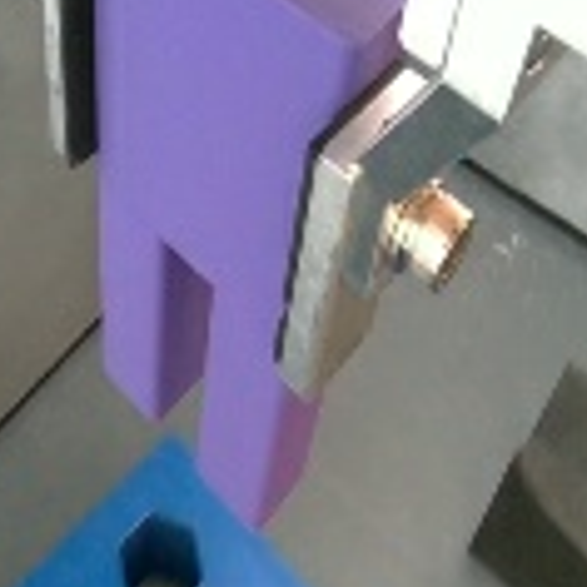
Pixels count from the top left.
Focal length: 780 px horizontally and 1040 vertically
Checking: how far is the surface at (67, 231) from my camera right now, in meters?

About 0.499 metres.

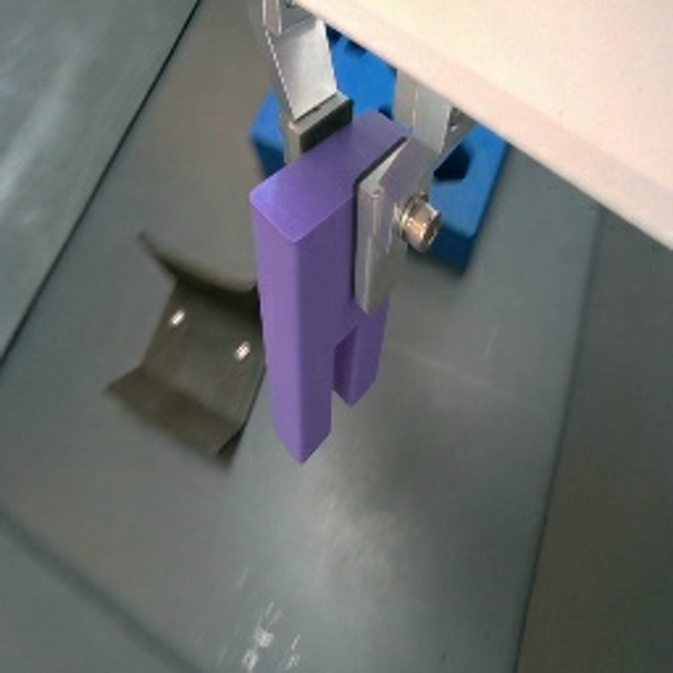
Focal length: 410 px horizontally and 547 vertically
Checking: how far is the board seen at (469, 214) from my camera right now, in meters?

About 0.339 metres.

